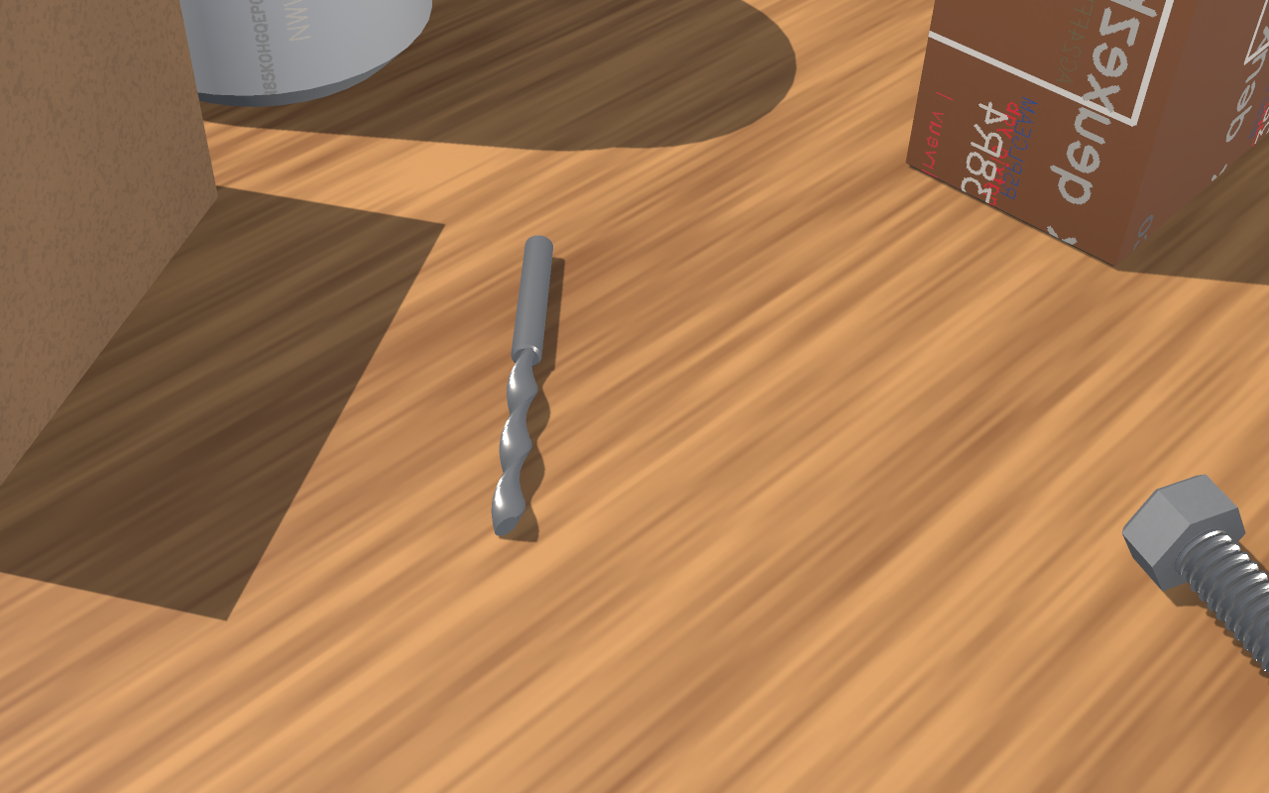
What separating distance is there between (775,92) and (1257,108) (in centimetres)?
8.1

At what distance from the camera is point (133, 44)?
20.8 cm

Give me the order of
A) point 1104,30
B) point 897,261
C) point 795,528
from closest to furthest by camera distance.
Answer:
point 795,528 < point 1104,30 < point 897,261

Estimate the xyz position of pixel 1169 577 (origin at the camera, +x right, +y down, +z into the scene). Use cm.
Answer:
(6.6, 2.2, 18.7)

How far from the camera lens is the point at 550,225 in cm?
24.1

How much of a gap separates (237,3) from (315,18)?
13mm

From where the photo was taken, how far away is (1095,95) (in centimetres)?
22.3

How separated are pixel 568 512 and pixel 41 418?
0.236 ft

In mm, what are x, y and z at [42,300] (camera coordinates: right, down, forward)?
(-77, -12, 197)

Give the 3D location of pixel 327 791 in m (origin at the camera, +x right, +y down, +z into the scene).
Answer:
(-0.033, 0.043, 0.165)

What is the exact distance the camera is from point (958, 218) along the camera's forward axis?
0.804 feet

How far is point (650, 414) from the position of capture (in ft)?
0.688

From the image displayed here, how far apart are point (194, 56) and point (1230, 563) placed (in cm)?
17.7

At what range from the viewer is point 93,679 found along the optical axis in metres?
0.175

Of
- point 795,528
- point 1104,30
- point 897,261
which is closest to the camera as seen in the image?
point 795,528

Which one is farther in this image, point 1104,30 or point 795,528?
point 1104,30

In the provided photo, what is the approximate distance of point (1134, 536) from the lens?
186 millimetres

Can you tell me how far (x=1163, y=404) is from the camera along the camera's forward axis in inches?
8.43

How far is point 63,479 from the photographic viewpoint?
7.79 inches

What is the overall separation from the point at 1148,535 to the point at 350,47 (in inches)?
5.99

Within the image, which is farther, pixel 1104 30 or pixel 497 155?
pixel 497 155

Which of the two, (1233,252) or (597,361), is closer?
(597,361)

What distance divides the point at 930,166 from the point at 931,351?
4.4cm
